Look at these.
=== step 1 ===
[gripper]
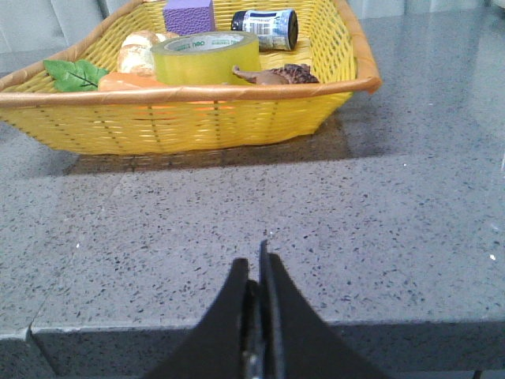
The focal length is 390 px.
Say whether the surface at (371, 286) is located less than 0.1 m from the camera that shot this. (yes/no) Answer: no
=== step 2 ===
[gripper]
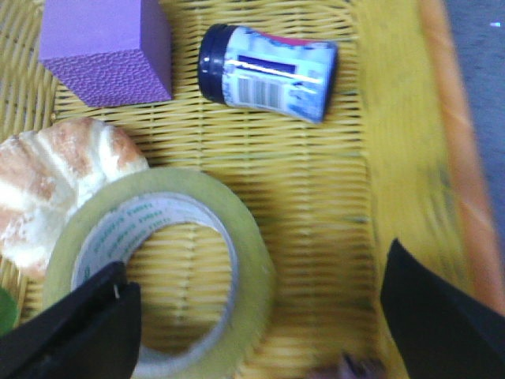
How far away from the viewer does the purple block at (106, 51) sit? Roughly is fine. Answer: 0.22 m
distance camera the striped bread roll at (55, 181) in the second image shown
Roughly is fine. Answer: 0.23 m
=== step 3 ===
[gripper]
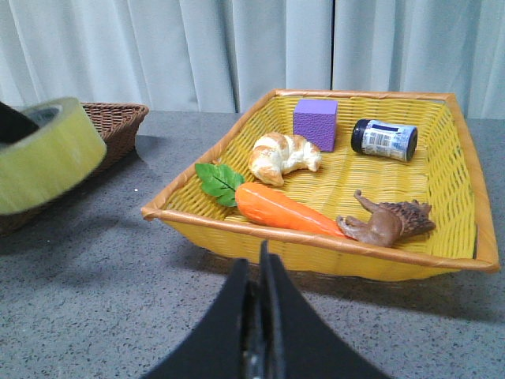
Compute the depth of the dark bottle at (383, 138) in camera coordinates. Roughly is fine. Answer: 0.52 m
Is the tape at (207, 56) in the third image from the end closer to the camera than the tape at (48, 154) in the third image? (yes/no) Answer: no
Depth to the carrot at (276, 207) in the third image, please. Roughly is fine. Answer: 0.40 m
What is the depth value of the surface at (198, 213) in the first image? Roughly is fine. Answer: 0.25 m
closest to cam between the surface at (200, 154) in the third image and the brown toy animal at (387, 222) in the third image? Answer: the brown toy animal at (387, 222) in the third image
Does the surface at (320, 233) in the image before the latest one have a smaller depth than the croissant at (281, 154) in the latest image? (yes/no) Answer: yes
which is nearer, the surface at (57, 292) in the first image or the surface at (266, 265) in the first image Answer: the surface at (266, 265) in the first image
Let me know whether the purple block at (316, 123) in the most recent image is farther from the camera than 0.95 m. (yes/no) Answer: no
